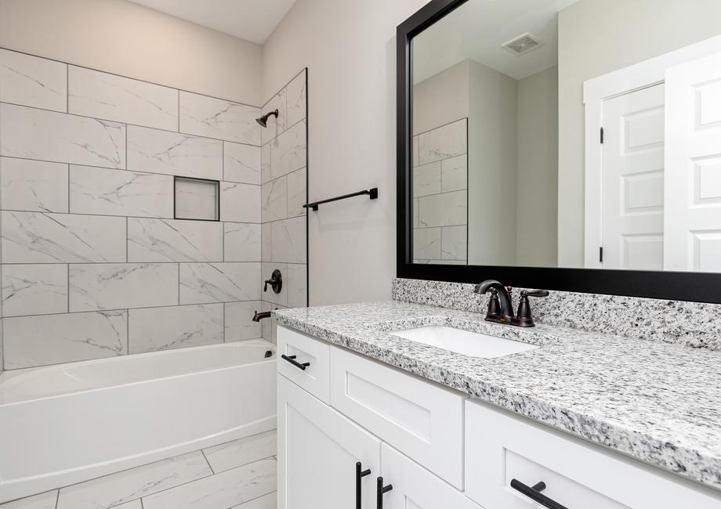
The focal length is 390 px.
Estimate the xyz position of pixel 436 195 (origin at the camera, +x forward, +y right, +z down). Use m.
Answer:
(1.45, 0.28, -0.22)

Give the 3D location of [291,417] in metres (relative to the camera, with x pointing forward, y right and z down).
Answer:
(1.19, -0.21, 0.50)

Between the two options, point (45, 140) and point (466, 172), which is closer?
point (466, 172)

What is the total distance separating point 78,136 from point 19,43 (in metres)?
0.54

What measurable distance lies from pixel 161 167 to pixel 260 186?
688 millimetres

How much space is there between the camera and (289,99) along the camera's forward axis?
8.30 ft

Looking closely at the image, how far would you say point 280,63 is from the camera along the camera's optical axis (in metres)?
2.68

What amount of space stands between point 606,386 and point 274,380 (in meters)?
2.04

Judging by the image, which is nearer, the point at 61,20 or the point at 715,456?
the point at 715,456

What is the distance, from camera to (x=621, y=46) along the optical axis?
913 mm

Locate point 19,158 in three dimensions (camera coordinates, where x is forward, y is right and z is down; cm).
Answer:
(214, -189, -53)

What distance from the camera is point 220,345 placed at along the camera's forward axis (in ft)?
8.86

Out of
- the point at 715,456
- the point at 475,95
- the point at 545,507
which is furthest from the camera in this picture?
the point at 475,95

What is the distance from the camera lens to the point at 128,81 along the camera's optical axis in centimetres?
244

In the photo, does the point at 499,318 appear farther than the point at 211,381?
No

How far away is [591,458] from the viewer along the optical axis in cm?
46

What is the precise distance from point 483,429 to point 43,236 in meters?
2.60

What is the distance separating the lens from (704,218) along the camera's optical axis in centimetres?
79

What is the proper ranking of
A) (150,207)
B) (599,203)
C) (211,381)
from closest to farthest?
(599,203) < (211,381) < (150,207)

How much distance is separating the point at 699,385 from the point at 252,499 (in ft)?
5.49

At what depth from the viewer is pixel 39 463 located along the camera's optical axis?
170 cm

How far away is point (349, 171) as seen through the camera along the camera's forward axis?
1925 millimetres

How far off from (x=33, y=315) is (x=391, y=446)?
7.75 ft
